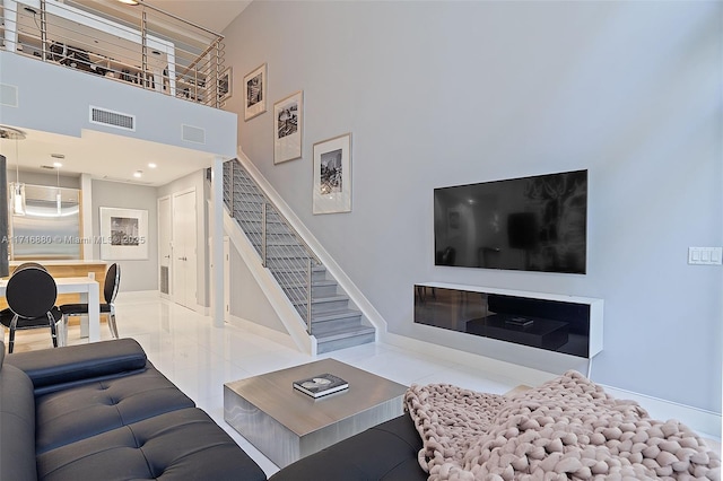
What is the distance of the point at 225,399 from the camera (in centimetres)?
249

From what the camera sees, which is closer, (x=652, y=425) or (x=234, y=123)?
(x=652, y=425)

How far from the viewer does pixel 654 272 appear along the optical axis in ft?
8.90

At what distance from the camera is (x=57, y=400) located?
70.7 inches

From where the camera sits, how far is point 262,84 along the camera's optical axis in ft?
22.9

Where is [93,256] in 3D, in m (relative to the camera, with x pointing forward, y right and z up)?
(7.30, -5.23, -0.32)

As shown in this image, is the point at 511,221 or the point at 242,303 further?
the point at 242,303

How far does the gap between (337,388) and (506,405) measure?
51.0 inches

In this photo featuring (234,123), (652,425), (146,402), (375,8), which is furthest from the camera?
(234,123)

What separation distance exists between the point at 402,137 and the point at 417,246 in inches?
51.9

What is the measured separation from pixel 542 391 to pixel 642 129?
8.27 feet

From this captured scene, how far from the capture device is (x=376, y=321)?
4.75 m

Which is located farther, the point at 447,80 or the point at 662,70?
the point at 447,80

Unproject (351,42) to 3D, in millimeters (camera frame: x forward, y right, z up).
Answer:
(5082, -130, 2691)

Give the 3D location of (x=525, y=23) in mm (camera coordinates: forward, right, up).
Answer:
(3363, 1476, 1953)

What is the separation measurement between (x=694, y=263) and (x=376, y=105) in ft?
11.7

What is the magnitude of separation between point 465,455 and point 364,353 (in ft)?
10.7

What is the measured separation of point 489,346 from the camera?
12.1ft

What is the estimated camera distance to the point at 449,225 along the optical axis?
3883 mm

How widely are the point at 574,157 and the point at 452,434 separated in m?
2.72

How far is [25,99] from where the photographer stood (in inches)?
154

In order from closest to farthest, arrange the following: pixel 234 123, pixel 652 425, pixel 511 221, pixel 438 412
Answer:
1. pixel 652 425
2. pixel 438 412
3. pixel 511 221
4. pixel 234 123

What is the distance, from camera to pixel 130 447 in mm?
1372
